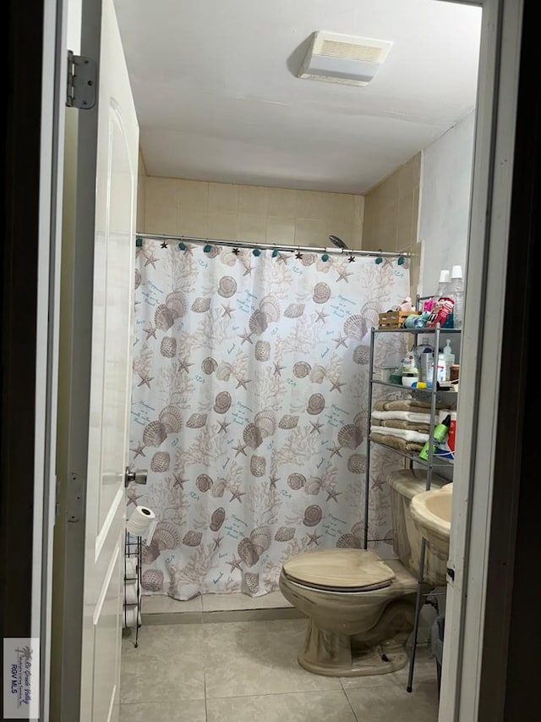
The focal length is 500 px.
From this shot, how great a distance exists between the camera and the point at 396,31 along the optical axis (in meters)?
1.56

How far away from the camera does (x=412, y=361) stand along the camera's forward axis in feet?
7.16

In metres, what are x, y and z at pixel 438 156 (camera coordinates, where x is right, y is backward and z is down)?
(0.77, -2.29, -0.94)

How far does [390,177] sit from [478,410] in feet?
7.35

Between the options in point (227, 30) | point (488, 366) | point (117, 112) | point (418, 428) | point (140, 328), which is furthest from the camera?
point (140, 328)

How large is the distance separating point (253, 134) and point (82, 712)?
2233 mm

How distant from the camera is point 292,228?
305 cm

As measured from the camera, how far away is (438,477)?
2158 millimetres

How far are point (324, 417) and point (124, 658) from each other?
1.37 m

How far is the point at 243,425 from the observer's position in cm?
251

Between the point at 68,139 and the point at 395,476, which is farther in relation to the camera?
the point at 395,476

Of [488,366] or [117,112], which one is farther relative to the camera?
[117,112]

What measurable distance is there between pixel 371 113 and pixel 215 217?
118cm

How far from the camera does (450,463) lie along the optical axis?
1.87 m

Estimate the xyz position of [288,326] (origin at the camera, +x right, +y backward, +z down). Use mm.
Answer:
(92, -2521, -175)

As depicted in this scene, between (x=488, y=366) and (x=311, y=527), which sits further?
(x=311, y=527)

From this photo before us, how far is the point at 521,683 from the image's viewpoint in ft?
2.63

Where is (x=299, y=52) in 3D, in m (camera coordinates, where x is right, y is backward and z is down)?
(0.10, -1.69, -1.04)

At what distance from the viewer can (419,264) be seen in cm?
244

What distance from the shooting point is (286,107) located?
2074 millimetres

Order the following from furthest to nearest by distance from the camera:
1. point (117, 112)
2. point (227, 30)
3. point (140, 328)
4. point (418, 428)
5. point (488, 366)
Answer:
1. point (140, 328)
2. point (418, 428)
3. point (227, 30)
4. point (117, 112)
5. point (488, 366)

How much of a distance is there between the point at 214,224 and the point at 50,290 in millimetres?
2408

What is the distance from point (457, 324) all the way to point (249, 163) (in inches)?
56.3
